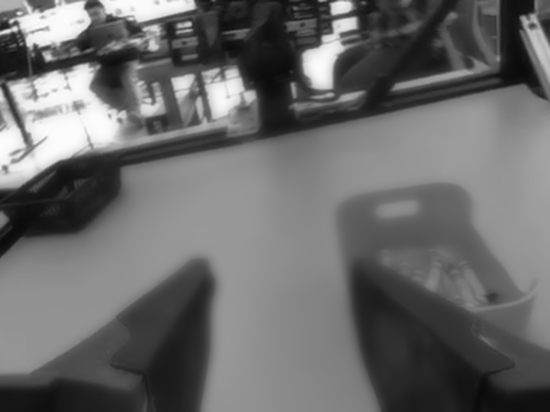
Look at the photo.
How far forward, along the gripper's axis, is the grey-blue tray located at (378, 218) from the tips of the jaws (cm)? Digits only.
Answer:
27.3
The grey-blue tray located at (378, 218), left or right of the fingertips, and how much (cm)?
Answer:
right: 10.9
